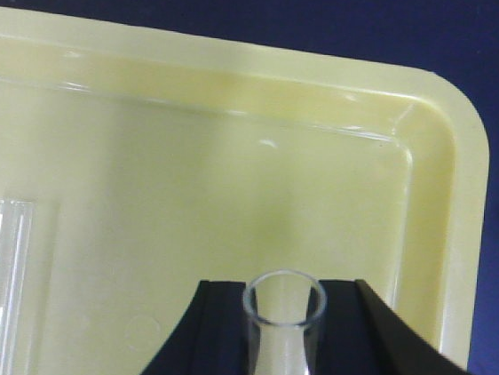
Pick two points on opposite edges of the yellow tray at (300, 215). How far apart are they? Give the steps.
Real size ≈ 20.0 cm
Endpoints: (34, 215), (481, 215)
Size in pixels = 481 - 34 = 447 px
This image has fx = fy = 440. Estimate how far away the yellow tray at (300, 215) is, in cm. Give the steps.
Depth = focal length · real size / size in pixels = 440 · 20.0 / 447 = 19.7 cm
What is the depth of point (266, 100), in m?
0.201
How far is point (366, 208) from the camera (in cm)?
20.9
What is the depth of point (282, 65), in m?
0.186
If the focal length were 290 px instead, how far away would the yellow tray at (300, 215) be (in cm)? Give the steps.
Depth = focal length · real size / size in pixels = 290 · 20.0 / 447 = 13.0 cm
